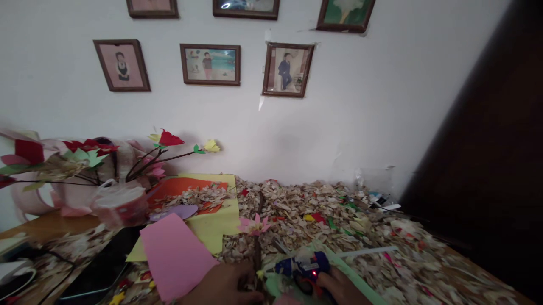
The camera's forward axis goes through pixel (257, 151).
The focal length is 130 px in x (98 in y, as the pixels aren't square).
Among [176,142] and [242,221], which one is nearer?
[242,221]

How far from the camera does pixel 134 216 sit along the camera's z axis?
37.4cm

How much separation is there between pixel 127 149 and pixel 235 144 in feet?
1.208

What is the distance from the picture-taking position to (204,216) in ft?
1.316

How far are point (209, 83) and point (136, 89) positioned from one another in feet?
0.888

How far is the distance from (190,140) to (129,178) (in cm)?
26.1

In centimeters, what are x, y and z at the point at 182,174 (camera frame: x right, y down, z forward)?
(-34.6, 13.9, 62.1)

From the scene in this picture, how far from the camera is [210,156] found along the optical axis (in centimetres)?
59.9

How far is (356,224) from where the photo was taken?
407 mm

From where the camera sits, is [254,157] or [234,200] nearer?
[234,200]

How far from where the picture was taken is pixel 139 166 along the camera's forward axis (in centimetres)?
46.4

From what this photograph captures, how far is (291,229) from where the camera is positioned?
401mm

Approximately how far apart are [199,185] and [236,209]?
0.231 metres

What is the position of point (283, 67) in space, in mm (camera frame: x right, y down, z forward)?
(89, -382, 455)

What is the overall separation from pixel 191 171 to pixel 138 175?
188mm

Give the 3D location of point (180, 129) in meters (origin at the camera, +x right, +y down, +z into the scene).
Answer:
(-0.322, -0.128, 0.565)

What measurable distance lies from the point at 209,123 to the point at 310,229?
0.604m

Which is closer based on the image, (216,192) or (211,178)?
(216,192)

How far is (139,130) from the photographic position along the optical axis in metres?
0.574

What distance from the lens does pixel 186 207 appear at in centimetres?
44.6

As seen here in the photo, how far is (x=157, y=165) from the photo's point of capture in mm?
515
